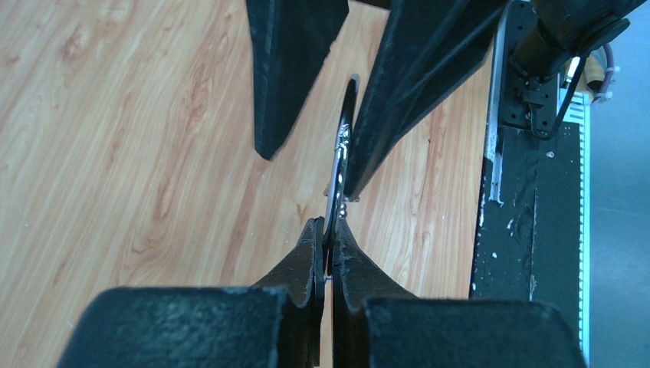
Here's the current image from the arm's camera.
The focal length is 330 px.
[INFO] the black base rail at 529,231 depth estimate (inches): 15.0
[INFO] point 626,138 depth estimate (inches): 16.5
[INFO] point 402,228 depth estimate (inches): 15.0
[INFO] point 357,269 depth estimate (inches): 3.5
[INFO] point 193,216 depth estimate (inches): 14.8
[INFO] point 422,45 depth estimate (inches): 3.4
